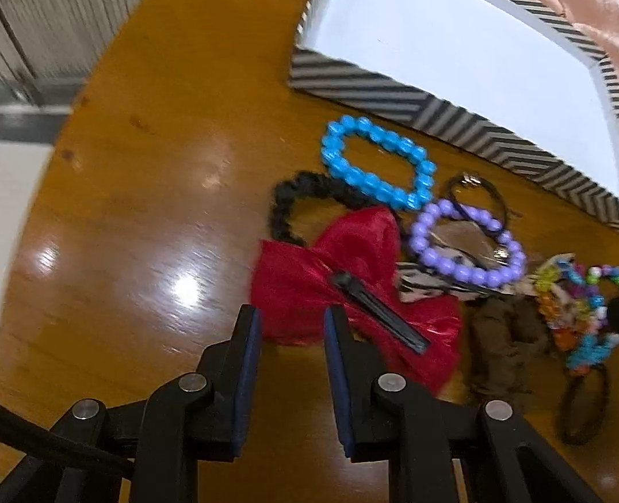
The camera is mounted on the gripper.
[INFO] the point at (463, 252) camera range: 17.9 cm
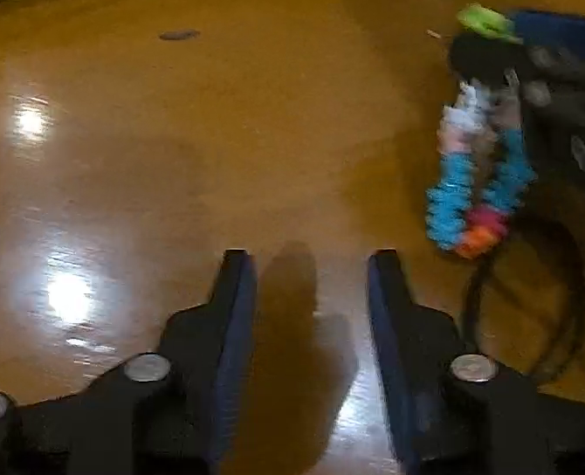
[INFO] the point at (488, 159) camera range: 18.5 cm
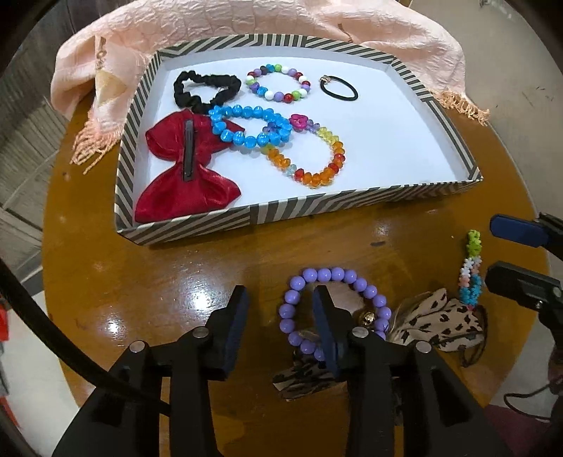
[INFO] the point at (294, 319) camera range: 12.8 cm
